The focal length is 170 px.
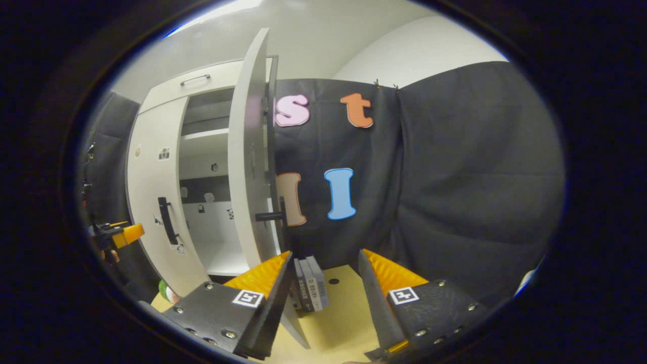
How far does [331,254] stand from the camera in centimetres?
96.4

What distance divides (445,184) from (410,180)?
26.7 cm

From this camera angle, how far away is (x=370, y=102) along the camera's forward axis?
38.46 inches

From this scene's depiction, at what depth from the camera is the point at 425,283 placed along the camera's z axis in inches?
2.63

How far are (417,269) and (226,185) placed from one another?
1.173 metres

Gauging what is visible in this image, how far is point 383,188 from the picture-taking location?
3.185 feet

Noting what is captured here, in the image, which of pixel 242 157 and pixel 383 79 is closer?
pixel 242 157

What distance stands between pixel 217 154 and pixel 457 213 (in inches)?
45.12

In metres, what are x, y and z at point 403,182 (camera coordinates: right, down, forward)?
(0.515, -0.028, 0.987)

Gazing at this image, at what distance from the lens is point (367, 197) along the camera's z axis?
3.213 feet

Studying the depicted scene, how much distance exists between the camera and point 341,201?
0.952 meters

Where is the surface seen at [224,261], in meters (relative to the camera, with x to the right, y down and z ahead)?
(-0.352, 0.300, 0.434)

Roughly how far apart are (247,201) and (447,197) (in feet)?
2.829

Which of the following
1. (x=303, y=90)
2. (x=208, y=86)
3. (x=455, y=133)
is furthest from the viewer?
(x=303, y=90)

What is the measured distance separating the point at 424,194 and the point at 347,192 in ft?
1.510

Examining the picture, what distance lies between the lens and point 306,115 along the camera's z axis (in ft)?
2.909

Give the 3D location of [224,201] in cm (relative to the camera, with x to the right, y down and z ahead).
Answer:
(-43.2, 7.8, 60.5)

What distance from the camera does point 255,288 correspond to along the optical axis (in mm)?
78

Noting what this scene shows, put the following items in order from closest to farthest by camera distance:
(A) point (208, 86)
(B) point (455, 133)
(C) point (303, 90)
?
(A) point (208, 86) < (B) point (455, 133) < (C) point (303, 90)

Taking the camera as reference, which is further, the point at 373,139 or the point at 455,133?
the point at 373,139

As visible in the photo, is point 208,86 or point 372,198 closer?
point 208,86

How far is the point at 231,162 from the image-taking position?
0.431ft

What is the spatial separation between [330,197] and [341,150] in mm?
320
